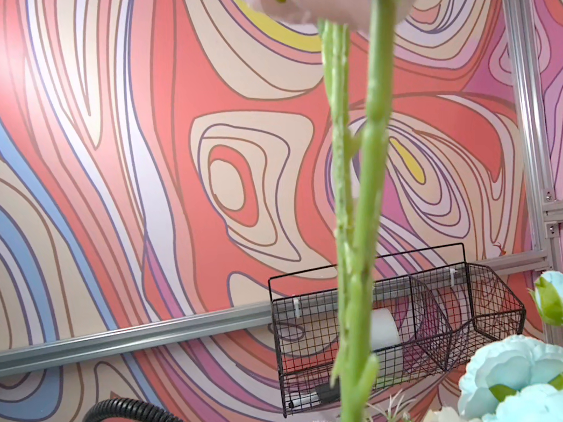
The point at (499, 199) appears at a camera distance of 25.2 inches.
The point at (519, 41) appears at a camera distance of 25.6 inches.
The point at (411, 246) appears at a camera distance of 24.6 inches.
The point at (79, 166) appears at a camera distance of 24.4 inches.
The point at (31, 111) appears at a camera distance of 24.6 inches.
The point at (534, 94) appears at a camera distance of 25.0 inches.
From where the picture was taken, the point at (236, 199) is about 24.5 inches away.
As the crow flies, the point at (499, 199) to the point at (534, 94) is 7.9 inches.
